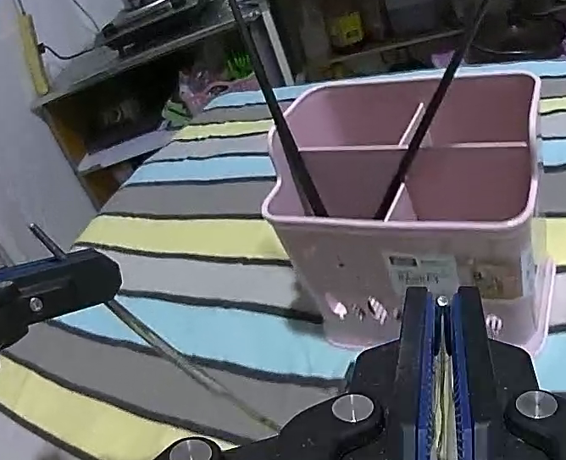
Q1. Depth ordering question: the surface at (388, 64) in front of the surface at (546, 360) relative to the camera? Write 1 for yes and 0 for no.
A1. 0

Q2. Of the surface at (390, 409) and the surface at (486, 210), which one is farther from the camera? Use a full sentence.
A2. Of the surface at (486, 210) and the surface at (390, 409), the more remote from the camera is the surface at (486, 210).

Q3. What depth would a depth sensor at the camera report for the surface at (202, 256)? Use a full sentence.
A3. Measured from the camera, the surface at (202, 256) is 468 mm away.

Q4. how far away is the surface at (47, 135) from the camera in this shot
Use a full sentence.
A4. The picture puts the surface at (47, 135) at a depth of 1447 mm.

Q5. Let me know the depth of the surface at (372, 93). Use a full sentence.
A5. From the viewpoint of this photo, the surface at (372, 93) is 306 mm away.

